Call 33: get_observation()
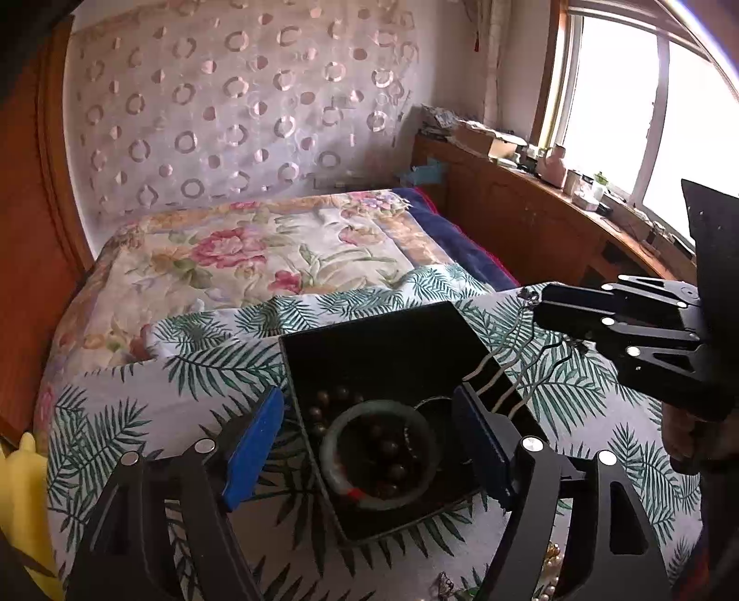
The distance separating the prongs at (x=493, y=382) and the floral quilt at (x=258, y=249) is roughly 33 inches.
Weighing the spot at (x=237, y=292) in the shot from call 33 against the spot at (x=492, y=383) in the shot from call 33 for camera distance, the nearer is the spot at (x=492, y=383) in the shot from call 33.
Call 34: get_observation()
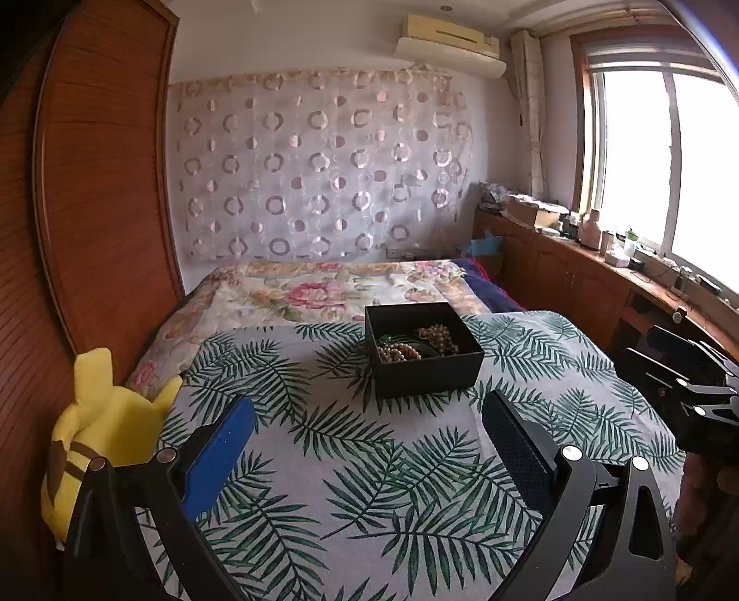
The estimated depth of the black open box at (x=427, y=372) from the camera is 12 inches.
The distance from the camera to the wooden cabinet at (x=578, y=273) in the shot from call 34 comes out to 48 inches.
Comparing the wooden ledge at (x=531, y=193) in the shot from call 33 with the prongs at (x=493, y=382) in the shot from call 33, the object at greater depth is the wooden ledge.
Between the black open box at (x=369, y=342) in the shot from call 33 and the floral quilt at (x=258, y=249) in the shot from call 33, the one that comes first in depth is the black open box.
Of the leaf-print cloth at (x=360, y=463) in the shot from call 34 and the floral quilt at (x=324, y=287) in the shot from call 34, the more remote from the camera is the floral quilt.
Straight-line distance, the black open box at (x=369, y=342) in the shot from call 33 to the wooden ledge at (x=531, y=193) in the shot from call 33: 55 inches.
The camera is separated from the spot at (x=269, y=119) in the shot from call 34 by 62 inches.
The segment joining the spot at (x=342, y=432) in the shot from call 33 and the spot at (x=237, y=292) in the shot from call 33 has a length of 24 inches.
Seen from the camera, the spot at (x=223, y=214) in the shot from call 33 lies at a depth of 39 inches.
